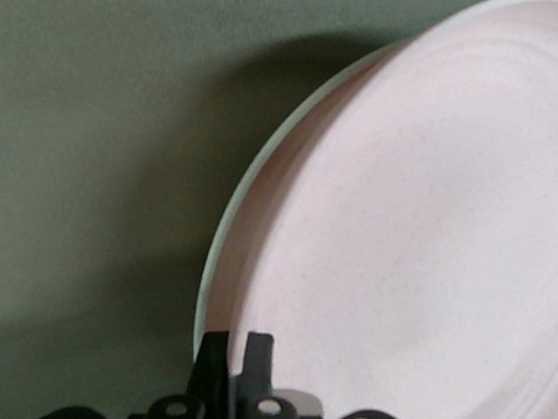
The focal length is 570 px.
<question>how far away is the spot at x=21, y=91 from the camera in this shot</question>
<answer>The camera is 6.1 in from the spot at x=21, y=91.</answer>
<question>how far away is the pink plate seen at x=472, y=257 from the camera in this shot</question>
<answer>The camera is 8.1 in from the pink plate seen at x=472, y=257.</answer>
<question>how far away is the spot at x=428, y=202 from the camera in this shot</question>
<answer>The camera is 7.4 in from the spot at x=428, y=202.</answer>
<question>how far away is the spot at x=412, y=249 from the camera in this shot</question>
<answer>The camera is 7.6 in from the spot at x=412, y=249.</answer>
